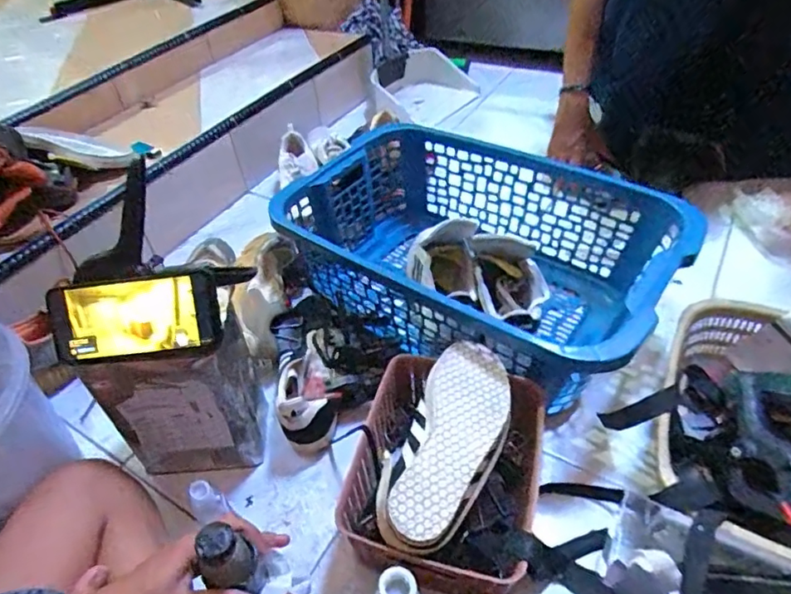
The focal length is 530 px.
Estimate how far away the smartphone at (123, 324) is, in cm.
53.1
